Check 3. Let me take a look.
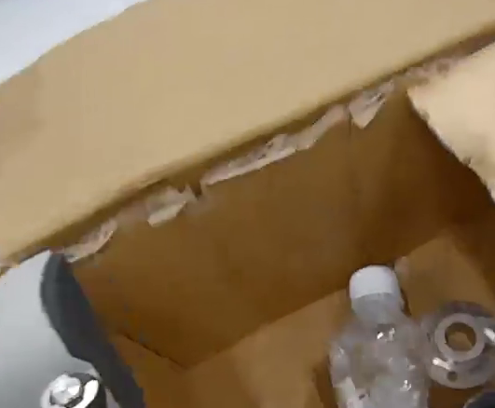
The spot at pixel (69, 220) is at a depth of 19 cm.
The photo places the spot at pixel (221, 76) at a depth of 21 cm.
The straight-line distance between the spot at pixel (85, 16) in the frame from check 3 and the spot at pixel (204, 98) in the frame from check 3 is 202 cm.
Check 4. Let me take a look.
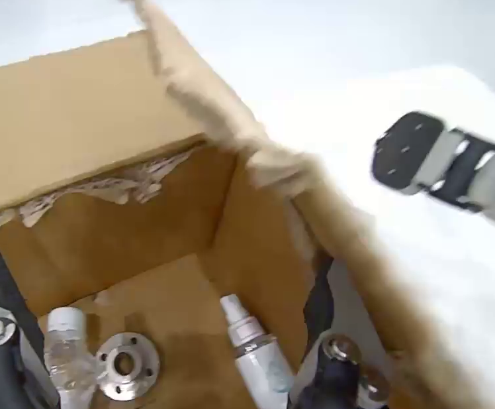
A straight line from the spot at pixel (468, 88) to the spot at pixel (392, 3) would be 194 cm long.
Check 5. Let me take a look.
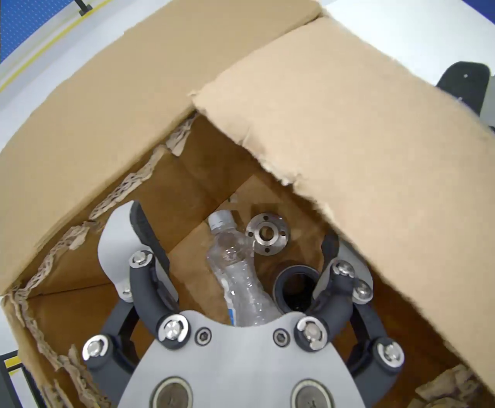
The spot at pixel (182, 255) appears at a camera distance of 27 cm.
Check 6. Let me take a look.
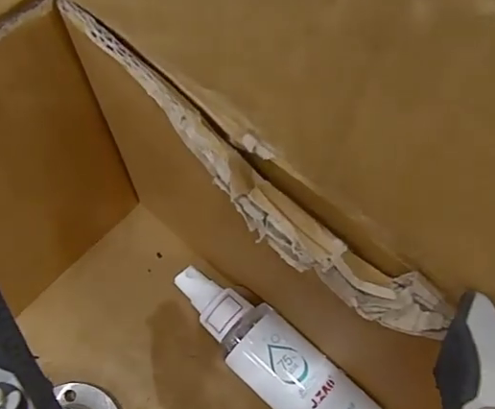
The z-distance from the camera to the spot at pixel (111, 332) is 28 cm.
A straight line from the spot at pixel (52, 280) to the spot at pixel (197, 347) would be 10 cm long.
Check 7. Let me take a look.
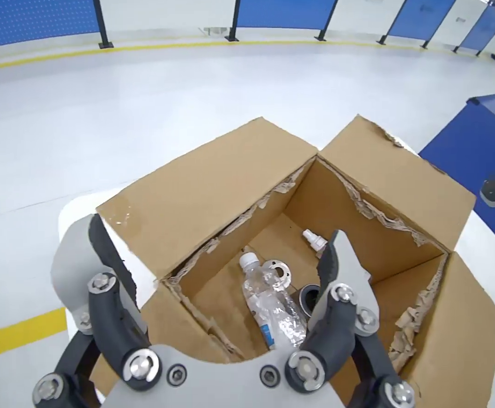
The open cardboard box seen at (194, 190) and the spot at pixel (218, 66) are 241 cm apart.
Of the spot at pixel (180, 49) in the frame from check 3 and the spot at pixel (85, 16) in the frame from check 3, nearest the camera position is the spot at pixel (180, 49) in the frame from check 3.
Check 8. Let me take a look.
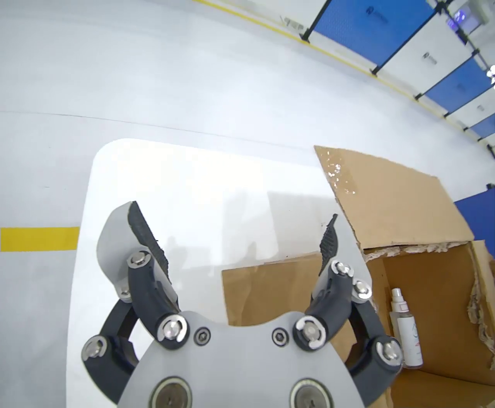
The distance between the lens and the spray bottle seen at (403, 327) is 31 cm.
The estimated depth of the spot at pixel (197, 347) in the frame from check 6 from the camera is 27 cm.
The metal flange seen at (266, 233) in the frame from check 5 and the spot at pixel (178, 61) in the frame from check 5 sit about 20 cm from each other.
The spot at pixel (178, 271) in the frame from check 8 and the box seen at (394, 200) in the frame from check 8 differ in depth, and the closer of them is the box seen at (394, 200) in the frame from check 8.
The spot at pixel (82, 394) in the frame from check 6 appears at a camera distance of 25 cm.
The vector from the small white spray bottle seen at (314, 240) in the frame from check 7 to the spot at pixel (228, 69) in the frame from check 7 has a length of 231 cm.
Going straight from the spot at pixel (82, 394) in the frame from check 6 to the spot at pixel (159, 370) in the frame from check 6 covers 5 cm.
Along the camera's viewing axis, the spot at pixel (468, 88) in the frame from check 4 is 60 cm out.
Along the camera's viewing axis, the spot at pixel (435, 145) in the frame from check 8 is 266 cm out.
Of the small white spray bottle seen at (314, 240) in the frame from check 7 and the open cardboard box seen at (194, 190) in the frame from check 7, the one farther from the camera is the small white spray bottle.
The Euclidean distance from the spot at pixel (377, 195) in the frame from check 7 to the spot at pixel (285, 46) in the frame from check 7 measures 319 cm.
